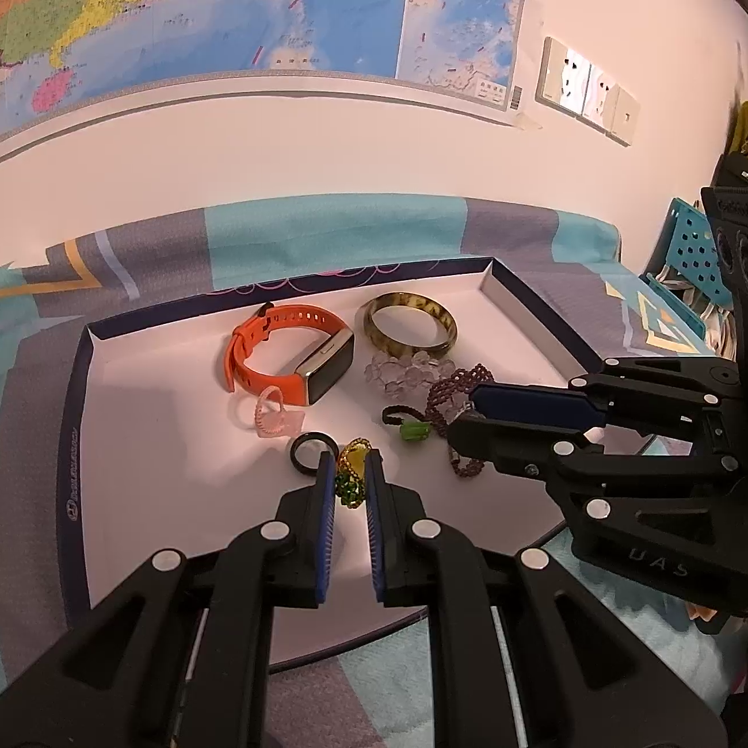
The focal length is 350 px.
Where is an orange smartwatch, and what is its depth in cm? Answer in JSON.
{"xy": [326, 365], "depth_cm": 17.3}
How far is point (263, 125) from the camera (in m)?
0.221
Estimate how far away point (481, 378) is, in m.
0.185
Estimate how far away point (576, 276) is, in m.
0.334
